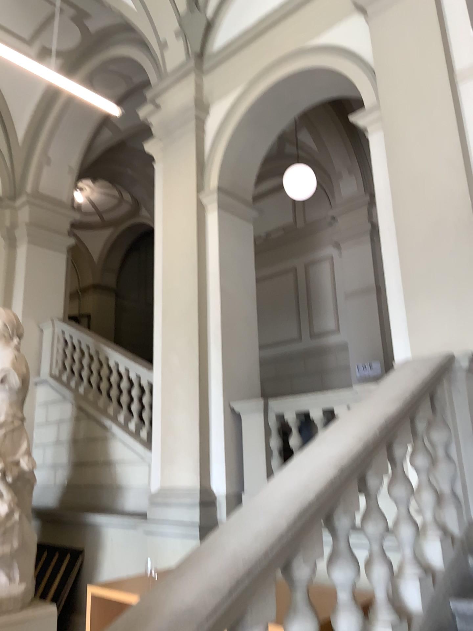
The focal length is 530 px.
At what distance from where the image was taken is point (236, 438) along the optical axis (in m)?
4.91

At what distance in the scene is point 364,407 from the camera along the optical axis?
2.35m

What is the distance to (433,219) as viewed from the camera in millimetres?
3652

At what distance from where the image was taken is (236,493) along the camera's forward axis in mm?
4793

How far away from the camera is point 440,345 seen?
136 inches

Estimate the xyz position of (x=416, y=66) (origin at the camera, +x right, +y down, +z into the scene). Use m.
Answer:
(1.37, -1.83, 3.97)

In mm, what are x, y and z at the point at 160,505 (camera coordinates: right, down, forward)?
(-686, 1790, 4797)

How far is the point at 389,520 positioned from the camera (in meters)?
2.34

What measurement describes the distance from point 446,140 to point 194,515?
3.63m

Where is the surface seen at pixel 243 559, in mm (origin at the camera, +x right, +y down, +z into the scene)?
(23, 681, 1430)

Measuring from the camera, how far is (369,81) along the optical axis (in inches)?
173

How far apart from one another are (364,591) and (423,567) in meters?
0.70

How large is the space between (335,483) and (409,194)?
8.24ft

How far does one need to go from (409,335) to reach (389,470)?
1520 mm

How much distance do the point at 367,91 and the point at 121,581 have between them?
4.09 metres

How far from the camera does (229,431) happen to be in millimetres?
4922

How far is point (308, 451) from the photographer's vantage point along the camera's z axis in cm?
202
